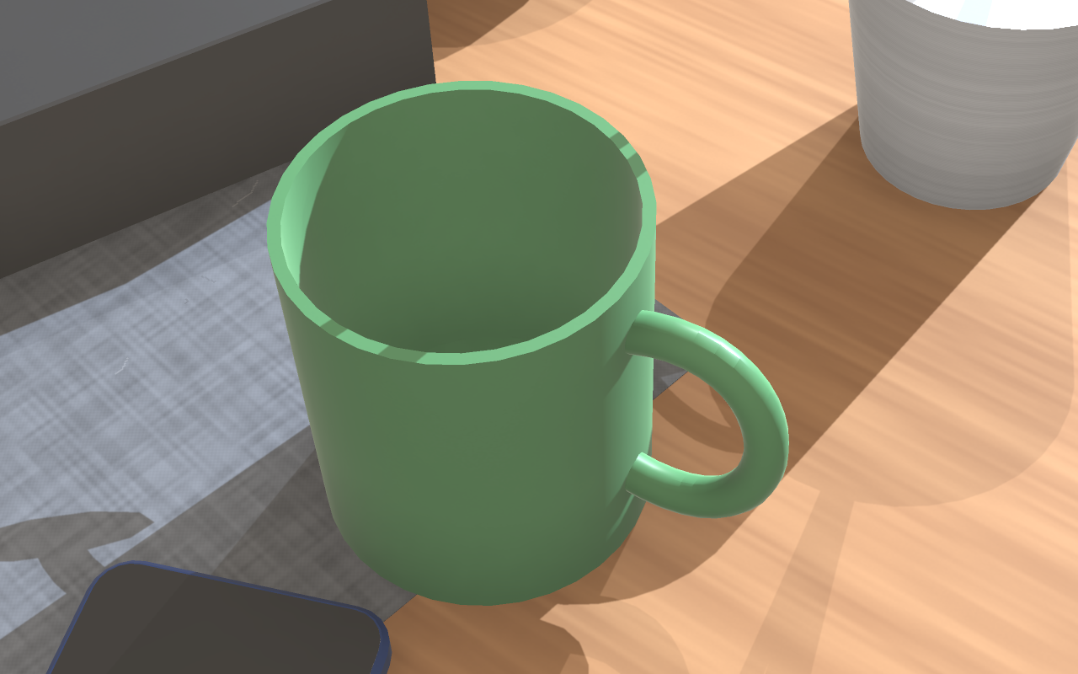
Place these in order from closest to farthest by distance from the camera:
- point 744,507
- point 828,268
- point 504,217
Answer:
point 744,507 → point 504,217 → point 828,268

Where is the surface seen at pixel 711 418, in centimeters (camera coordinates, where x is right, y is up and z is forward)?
(4.5, -2.1, 44.4)

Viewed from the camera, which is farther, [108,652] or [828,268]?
[828,268]

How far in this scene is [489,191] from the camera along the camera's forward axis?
41.6 cm

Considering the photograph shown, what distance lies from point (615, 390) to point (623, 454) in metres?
0.03

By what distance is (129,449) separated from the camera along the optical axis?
17.52 inches

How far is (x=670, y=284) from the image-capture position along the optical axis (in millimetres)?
474

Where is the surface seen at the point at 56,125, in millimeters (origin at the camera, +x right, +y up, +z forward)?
(-130, 57, 458)

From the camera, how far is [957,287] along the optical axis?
47.0cm

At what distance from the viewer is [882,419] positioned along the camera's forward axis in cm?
44.2

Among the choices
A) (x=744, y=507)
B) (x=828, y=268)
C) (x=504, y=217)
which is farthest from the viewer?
(x=828, y=268)

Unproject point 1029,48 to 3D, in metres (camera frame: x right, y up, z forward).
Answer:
(0.123, 0.072, 0.426)

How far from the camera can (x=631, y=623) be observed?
0.41 m

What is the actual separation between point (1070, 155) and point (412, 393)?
0.807ft

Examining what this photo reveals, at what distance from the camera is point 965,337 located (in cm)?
45.8

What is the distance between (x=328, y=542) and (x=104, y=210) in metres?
0.13

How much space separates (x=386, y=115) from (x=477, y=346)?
88 millimetres

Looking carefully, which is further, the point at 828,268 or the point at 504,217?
the point at 828,268

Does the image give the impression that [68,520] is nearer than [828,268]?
Yes

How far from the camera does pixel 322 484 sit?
436 millimetres

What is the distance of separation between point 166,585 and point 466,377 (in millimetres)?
112

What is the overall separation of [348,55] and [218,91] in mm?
40

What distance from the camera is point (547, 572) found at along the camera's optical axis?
0.41 m
